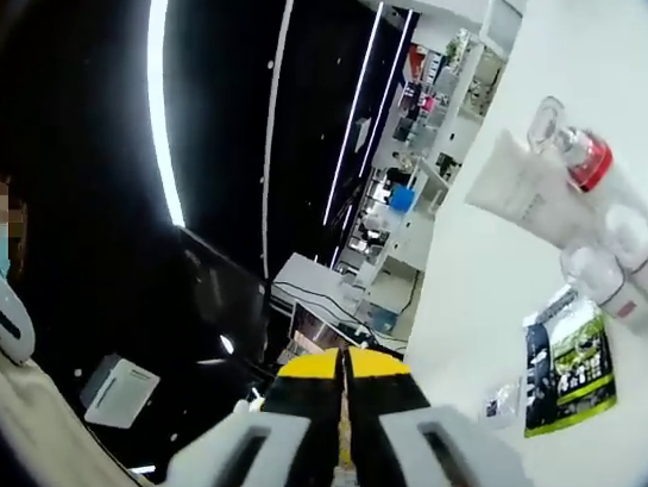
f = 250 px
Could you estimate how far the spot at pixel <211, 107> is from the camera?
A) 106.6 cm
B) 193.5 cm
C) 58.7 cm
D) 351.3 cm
B
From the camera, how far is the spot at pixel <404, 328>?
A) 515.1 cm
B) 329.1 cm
B
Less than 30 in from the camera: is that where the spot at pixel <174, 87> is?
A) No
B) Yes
A
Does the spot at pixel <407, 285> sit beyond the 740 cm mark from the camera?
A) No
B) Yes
A
